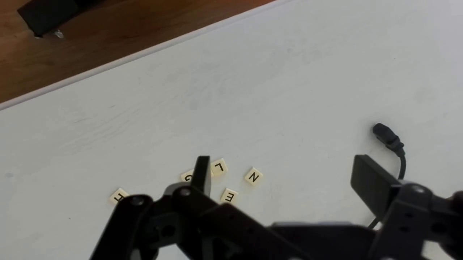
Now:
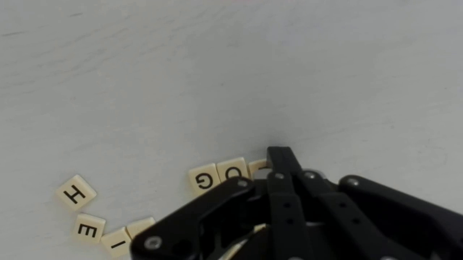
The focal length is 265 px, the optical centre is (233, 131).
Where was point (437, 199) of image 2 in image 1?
[316, 167]
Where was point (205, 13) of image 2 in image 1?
[178, 95]
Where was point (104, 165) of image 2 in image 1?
[134, 179]
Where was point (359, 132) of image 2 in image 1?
[266, 139]
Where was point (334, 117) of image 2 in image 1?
[252, 134]
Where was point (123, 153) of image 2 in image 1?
[144, 171]
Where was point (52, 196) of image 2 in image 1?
[107, 201]
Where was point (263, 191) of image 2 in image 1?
on the gripper
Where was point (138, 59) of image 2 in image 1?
[147, 122]
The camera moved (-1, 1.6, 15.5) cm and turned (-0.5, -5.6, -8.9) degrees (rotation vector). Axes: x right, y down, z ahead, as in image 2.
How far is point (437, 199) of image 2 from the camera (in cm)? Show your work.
Same point in image 1: (316, 167)
Lens distortion: small
Without the rotation = (316, 167) rotated by (0.5, 5.6, 8.9) degrees = (338, 181)
Shift in x = 338 - 437 = -99 px
Pixels from centre = 338 - 233 = 105 px
Depth = (focal length * move right - pixels from centre * move ahead) / shift = (265 * (-1) - 105 * 15.5) / (-99) = (-265 - 1627.5) / (-99) = -1892.5 / (-99) = 19.1 cm
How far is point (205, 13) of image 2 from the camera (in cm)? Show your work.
Same point in image 1: (178, 95)
Lens distortion: small
Without the rotation = (178, 95) rotated by (0.5, 5.6, 8.9) degrees = (211, 87)
Shift in y = 87 - 13 = 74 px
Pixels from centre = 87 - 131 = -44 px
Depth = (focal length * move down - pixels from centre * move ahead) / shift = (265 * 1.6 - (-44) * 15.5) / 74 = (424 - (-682)) / 74 = 1106 / 74 = 14.9 cm
